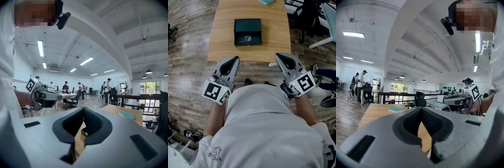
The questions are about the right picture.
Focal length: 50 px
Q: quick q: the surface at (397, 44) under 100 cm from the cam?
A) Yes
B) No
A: B
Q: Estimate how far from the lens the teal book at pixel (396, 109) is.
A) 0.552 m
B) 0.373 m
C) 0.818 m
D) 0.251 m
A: C
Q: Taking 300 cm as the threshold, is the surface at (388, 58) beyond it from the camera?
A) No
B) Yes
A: A
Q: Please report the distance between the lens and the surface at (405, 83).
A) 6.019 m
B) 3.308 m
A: A
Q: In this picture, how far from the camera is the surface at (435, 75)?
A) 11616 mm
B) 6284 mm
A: B
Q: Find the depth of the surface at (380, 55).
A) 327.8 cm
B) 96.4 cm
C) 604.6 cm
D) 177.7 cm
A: A
